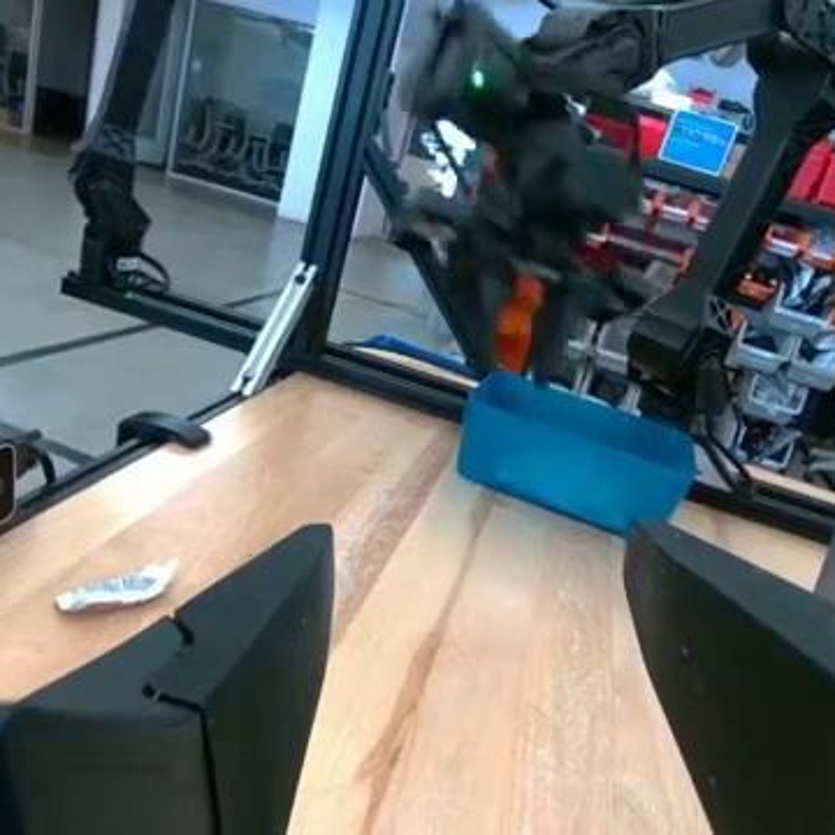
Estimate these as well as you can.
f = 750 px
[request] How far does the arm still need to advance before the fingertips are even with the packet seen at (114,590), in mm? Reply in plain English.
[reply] For the fingertips to be even with the packet seen at (114,590), the arm must advance 215 mm.
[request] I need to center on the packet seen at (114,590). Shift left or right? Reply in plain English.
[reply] Relative to my fingers, the packet seen at (114,590) is on my left.
